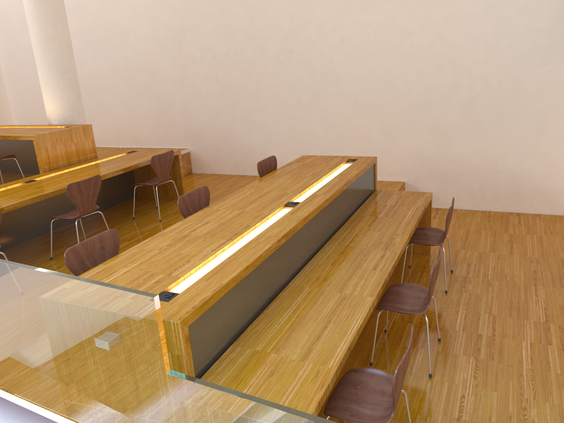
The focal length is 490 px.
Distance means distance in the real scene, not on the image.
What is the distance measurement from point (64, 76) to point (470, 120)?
4.69 m

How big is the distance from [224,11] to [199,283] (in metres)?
5.07

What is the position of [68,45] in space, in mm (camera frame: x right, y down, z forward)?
(-2483, -1927, 5667)

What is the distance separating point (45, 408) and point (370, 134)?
4705 millimetres

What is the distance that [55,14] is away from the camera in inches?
216

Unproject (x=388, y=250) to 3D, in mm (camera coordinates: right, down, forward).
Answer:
(706, 259, 3254)

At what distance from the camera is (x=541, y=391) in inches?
107

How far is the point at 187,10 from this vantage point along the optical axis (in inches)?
258

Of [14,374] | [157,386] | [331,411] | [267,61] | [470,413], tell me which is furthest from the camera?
[267,61]

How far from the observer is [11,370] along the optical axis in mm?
2443

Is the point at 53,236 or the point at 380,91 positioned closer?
the point at 53,236

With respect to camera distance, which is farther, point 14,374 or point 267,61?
point 267,61

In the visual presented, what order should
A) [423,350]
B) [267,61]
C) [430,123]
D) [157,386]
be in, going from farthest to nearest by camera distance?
[267,61] → [430,123] → [423,350] → [157,386]

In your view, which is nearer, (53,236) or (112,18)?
(53,236)

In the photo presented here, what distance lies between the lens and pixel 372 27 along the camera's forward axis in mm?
5661

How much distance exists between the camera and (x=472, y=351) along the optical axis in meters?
3.13

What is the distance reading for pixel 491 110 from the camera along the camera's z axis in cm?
541

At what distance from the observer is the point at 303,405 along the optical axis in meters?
1.87

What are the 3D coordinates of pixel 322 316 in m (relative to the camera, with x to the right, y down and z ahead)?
(0.21, 0.54, 2.48)

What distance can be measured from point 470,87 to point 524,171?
1.11 meters

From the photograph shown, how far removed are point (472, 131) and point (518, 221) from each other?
1.12 m

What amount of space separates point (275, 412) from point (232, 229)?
4.69 feet

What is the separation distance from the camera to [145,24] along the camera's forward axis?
6.90 meters
